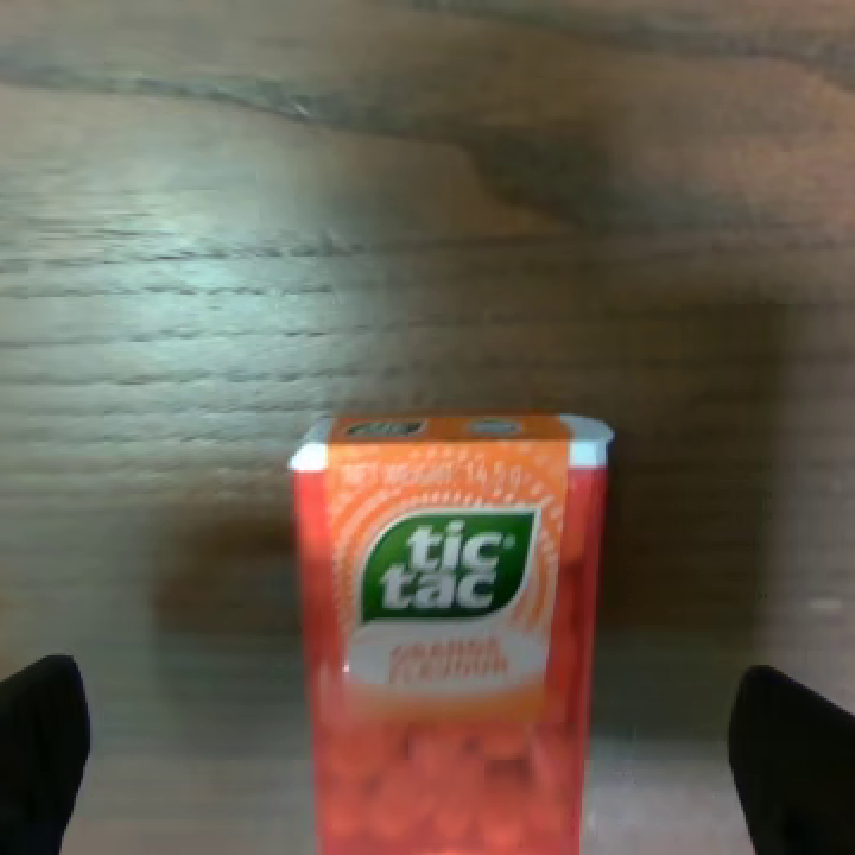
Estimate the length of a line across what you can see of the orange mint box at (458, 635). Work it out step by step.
Physical size ≈ 3.6 cm
Edge pixels: (305, 635), (592, 635)
Apparent size = 592 − 305 = 287 px
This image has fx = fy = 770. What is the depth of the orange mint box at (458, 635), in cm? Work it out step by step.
Distance from the camera = focal length × physical size / apparent size = 770 × 3.6 / 287 = 9.7 cm
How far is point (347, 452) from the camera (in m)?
0.093
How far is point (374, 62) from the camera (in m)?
0.092
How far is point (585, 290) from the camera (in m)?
0.099
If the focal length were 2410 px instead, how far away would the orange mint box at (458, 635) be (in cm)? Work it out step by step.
Distance from the camera = focal length × physical size / apparent size = 2410 × 3.6 / 287 = 30.2 cm
